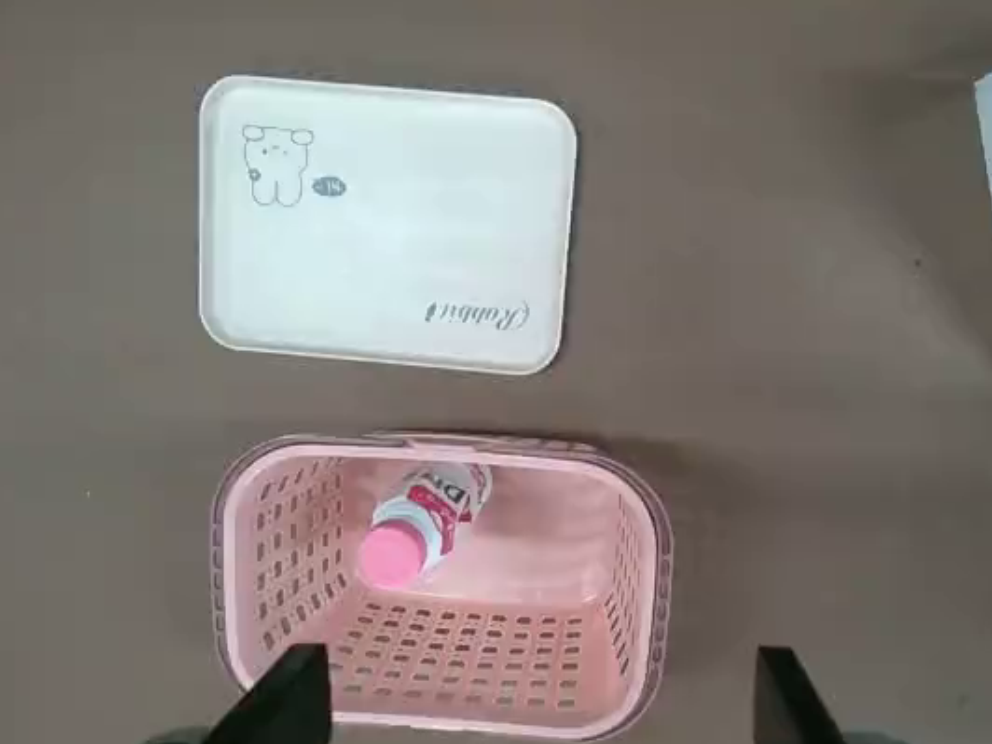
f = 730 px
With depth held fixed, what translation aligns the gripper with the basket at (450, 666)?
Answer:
10.4 centimetres left, then 19.1 centimetres down
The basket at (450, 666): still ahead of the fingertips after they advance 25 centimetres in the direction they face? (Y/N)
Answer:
Y
